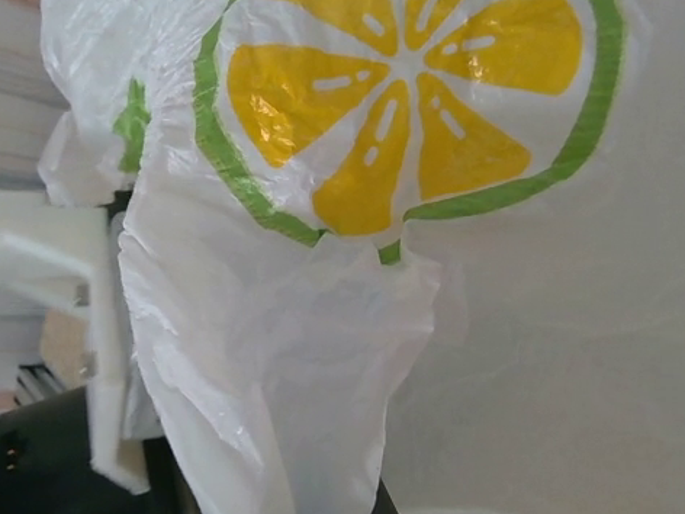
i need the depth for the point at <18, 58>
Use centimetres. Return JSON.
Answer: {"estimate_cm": 68.6}
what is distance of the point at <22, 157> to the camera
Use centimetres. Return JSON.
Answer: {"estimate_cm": 71.3}
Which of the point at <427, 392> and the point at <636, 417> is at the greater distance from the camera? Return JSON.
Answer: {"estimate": "point at <427, 392>"}
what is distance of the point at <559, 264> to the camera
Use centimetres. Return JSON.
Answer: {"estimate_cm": 26.4}
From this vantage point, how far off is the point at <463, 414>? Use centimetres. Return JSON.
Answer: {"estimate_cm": 28.6}
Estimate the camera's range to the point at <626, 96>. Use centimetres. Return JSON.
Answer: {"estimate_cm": 25.2}
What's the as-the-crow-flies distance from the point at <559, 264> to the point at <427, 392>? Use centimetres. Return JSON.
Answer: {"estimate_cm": 9.2}
